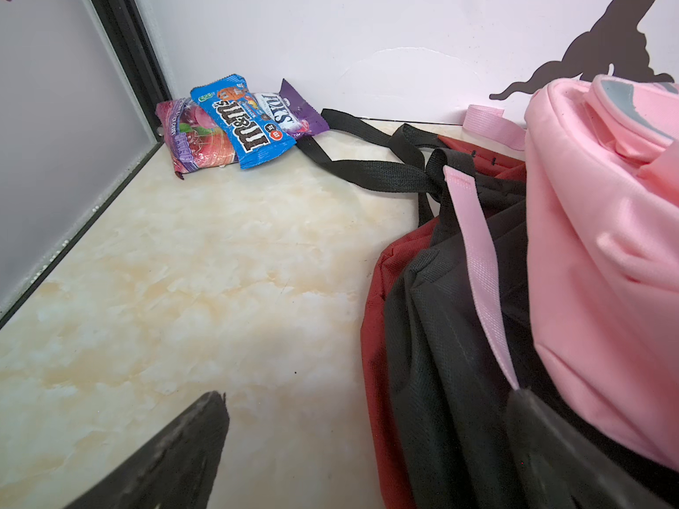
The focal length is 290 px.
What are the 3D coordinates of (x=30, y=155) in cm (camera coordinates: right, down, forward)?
(-26.8, -8.2, 27.4)

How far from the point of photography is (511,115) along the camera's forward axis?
0.406 meters

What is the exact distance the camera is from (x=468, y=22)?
1.124 feet

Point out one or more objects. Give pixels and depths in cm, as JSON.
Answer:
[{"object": "black backpack", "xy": [440, 331], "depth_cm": 12.3}, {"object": "pink strap", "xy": [479, 271], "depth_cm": 14.3}]

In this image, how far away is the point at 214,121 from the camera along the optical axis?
0.325m

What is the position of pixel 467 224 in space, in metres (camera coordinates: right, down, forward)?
(0.075, -0.017, 0.167)

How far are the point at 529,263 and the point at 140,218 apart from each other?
0.300 meters

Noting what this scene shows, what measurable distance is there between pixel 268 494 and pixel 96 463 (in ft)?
0.286

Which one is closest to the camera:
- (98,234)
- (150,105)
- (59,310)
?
(59,310)

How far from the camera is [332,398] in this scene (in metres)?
0.172

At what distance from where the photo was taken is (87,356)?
0.632 ft

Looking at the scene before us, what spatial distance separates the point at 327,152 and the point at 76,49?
26.2cm

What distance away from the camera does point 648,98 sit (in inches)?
7.30

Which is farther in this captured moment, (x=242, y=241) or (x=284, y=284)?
(x=242, y=241)

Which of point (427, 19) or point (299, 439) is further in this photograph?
point (427, 19)

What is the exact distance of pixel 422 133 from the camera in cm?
34.7

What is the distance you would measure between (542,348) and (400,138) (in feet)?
0.884

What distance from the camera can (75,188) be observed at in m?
0.315
